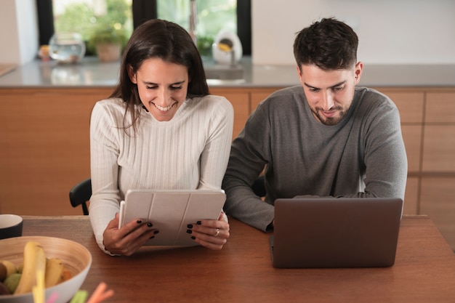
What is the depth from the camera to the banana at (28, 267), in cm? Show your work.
Edge pixels: (34, 241), (23, 294)
Real size across the view ≈ 9.9 cm
Apparent size = √((34 − 23)² + (294 − 241)²) = 54 px
Focal length ≈ 650 px
Depth = focal length × real size ÷ apparent size = 650 × 9.9 ÷ 54 = 119.2 cm
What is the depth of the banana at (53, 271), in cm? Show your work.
Edge pixels: (53, 257), (51, 287)
Real size across the view ≈ 5.5 cm
Apparent size = √((53 − 51)² + (287 − 257)²) = 30 px
Depth = focal length × real size ÷ apparent size = 650 × 5.5 ÷ 30 = 119.2 cm
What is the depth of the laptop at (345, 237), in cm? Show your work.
Edge pixels: (272, 234), (399, 234)
Real size across the view ≈ 28.3 cm
Apparent size = 399 − 272 = 127 px
Depth = focal length × real size ÷ apparent size = 650 × 28.3 ÷ 127 = 144.8 cm
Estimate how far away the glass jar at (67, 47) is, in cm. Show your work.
Edge pixels: (49, 47), (85, 47)
Real size across the view ≈ 20.1 cm
Apparent size = 85 − 49 = 36 px
Depth = focal length × real size ÷ apparent size = 650 × 20.1 ÷ 36 = 362.9 cm
